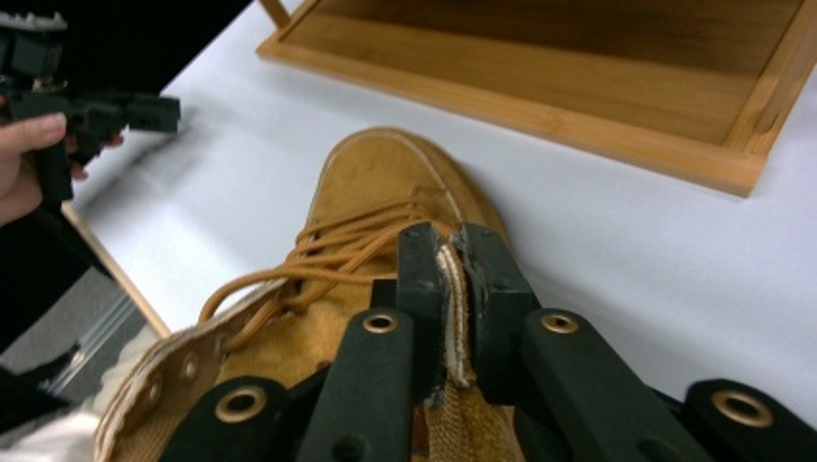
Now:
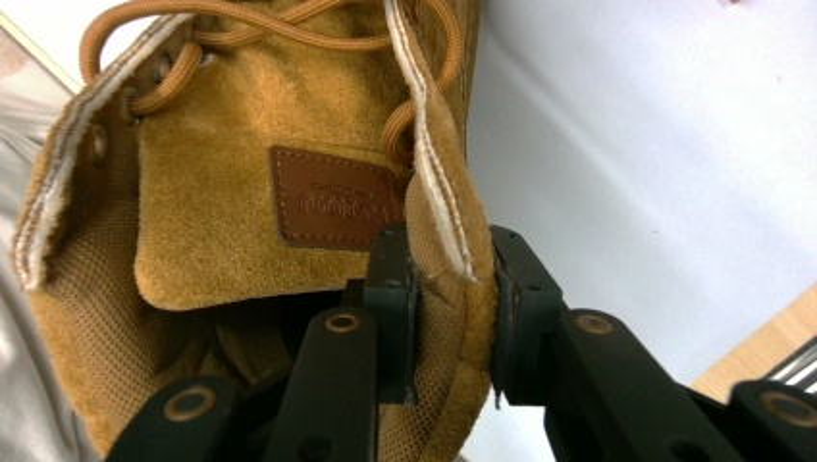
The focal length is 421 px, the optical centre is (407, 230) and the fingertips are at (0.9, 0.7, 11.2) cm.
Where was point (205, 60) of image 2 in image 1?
[283, 315]
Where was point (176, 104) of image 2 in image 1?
[255, 343]
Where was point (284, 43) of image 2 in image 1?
[342, 294]
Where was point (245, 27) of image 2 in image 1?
[315, 286]
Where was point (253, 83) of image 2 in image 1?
[316, 324]
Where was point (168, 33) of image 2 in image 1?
[259, 297]
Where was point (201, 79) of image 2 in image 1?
[278, 328]
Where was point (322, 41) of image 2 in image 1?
[369, 277]
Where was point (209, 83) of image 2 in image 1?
[284, 331]
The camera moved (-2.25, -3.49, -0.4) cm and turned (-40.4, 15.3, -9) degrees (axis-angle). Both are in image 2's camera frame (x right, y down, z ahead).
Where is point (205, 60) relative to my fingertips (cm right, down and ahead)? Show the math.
Match in image 1: (283, 315)
Lens distortion: small
Without the rotation = (283, 315) rotated by (40.4, -15.3, 9) degrees = (124, -56)
Disparity in y = -56 - 60 = -116 px
Pixels from centre = -56 - 230 = -286 px
Depth = (focal length * move down - pixels from centre * move ahead) / disparity = (421 * (-3.49) - (-286) * (-0.4)) / (-116) = (-1469.29 - 114.4) / (-116) = -1583.69 / (-116) = 13.7 cm
Right of the camera = (x - centre x) * depth / focal length = (205 - 407) * 13.7 / 421 = -6.6 cm
Down from the camera = (y - centre y) * depth / focal length = (60 - 230) * 13.7 / 421 = -5.5 cm
Offset = (right, down, depth) - fingertips = (-6.6, -5.5, 13.7) - (0.9, 0.7, 11.2) = (-7.5, -6.2, 2.5) cm
Between the fingers? no
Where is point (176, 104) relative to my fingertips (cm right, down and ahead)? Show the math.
Match in image 1: (255, 343)
Lens distortion: small
Without the rotation = (255, 343) rotated by (40.4, -15.3, 9) degrees = (89, -23)
Disparity in y = -23 - 104 = -127 px
Pixels from centre = -23 - 230 = -253 px
Depth = (focal length * move down - pixels from centre * move ahead) / disparity = (421 * (-3.49) - (-253) * (-0.4)) / (-127) = (-1469.29 - 101.2) / (-127) = -1570.49 / (-127) = 12.4 cm
Right of the camera = (x - centre x) * depth / focal length = (176 - 407) * 12.4 / 421 = -6.8 cm
Down from the camera = (y - centre y) * depth / focal length = (104 - 230) * 12.4 / 421 = -3.7 cm
Offset = (right, down, depth) - fingertips = (-6.8, -3.7, 12.4) - (0.9, 0.7, 11.2) = (-7.7, -4.4, 1.2) cm
Between the fingers? no
